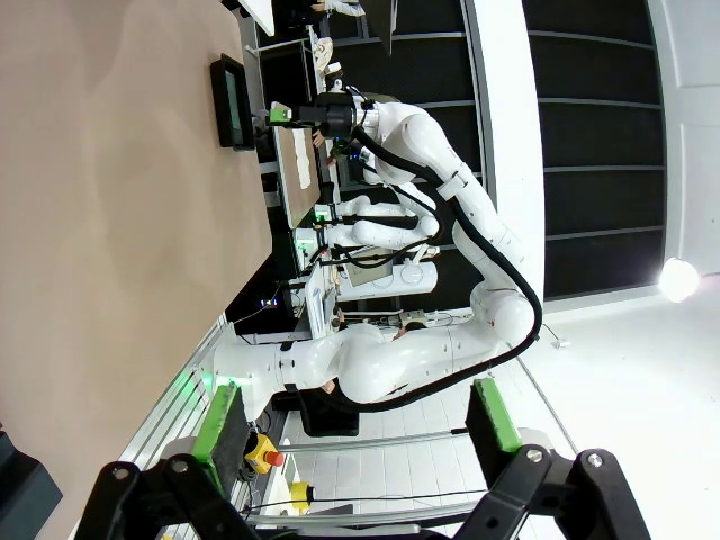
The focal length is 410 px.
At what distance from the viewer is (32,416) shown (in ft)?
0.701

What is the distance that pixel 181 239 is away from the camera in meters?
0.515

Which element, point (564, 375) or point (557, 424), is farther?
point (564, 375)

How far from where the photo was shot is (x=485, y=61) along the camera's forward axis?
403.4cm

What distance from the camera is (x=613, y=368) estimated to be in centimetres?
372.8

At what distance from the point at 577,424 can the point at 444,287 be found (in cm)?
250.0

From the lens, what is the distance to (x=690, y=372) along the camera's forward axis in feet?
10.825

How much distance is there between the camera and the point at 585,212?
4.785 m

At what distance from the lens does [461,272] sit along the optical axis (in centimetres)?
510.6

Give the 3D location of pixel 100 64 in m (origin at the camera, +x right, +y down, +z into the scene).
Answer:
(-0.270, -0.221, 0.324)

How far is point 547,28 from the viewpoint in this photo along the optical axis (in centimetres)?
404.8

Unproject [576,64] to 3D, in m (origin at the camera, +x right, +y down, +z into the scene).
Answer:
(2.764, -2.692, 4.187)

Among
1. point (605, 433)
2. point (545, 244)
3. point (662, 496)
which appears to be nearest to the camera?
point (662, 496)

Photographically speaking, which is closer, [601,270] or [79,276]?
[79,276]

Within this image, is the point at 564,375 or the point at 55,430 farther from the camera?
the point at 564,375

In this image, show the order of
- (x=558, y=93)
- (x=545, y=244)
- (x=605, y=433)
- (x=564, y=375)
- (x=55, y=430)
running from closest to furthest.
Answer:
(x=55, y=430) < (x=605, y=433) < (x=564, y=375) < (x=558, y=93) < (x=545, y=244)

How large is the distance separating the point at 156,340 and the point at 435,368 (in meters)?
0.577

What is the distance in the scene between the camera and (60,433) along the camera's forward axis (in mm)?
240

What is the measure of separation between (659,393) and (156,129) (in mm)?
4466

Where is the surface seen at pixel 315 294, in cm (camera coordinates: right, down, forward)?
(-23.6, 9.7, 218.7)

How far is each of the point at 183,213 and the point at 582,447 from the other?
352.5 cm

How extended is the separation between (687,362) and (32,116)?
5214mm

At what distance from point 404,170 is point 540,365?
3989mm
